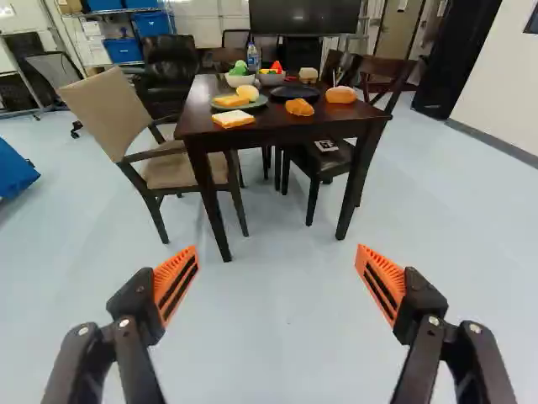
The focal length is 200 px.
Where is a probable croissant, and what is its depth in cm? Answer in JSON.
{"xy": [300, 107], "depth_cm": 75.4}
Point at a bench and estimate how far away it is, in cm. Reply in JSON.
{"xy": [196, 115], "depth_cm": 75.5}
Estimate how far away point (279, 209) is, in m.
1.476
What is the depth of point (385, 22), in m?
3.990
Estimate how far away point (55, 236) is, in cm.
129.5
